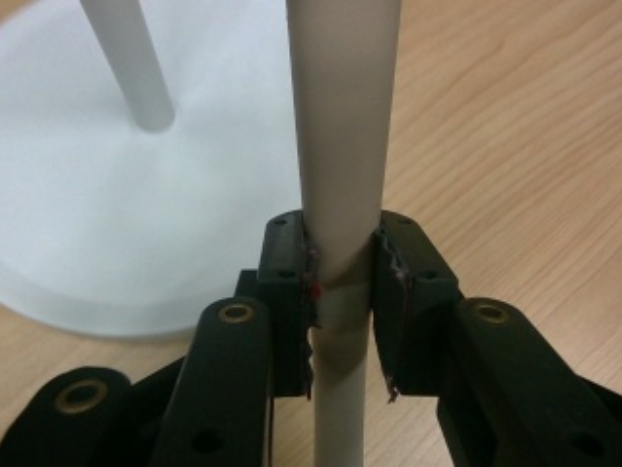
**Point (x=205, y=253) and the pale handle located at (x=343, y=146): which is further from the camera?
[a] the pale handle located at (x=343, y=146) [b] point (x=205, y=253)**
b

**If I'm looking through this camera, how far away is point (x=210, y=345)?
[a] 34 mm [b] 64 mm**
b

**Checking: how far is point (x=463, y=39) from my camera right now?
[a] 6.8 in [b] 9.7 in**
b

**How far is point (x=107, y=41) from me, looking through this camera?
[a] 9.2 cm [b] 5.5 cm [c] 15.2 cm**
c

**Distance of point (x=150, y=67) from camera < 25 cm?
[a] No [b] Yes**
b

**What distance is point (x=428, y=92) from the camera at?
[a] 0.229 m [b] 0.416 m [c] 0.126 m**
a

